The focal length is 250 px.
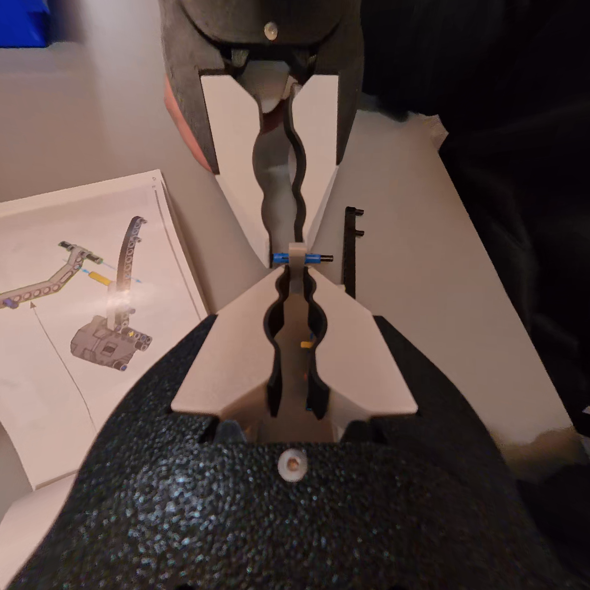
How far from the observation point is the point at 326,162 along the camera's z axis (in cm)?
14.0

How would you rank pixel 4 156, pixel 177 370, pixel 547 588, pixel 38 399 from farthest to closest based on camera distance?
pixel 4 156 → pixel 38 399 → pixel 177 370 → pixel 547 588

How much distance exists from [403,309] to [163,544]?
21.6 cm

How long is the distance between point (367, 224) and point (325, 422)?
0.570 feet

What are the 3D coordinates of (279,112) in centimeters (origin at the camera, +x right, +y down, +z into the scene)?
(-1.0, -11.9, 16.1)

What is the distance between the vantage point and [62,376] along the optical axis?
0.489 ft

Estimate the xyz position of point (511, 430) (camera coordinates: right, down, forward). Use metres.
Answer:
(0.185, 0.116, 0.211)

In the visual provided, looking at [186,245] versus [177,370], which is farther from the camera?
[186,245]

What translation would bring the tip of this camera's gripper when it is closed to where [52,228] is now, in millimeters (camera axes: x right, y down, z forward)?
(-162, -30, 12)

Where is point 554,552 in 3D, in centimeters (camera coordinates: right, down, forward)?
(17.8, 17.6, 16.9)

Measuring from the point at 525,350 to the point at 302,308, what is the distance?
21.5 cm

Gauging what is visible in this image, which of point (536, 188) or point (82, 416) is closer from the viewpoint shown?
point (82, 416)

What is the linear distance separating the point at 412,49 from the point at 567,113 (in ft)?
0.434

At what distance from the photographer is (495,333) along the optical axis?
0.754 ft

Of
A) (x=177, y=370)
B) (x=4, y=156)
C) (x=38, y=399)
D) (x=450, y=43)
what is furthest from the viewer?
(x=450, y=43)

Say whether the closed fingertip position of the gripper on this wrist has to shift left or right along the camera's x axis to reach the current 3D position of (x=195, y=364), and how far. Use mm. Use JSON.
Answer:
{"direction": "left", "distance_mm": 30}

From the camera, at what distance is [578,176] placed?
193 mm

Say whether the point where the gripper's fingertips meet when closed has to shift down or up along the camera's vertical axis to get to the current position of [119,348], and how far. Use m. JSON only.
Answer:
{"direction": "down", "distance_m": 0.048}

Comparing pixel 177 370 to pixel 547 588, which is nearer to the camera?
pixel 547 588

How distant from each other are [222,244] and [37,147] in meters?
0.160

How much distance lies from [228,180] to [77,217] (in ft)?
0.401

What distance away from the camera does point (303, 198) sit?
146 millimetres

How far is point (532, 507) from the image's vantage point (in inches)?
7.40

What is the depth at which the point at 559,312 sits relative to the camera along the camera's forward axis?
22.5 cm

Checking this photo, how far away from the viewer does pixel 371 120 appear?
0.261 meters

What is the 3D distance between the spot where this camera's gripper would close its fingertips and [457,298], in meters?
0.172

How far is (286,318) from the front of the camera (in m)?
0.199
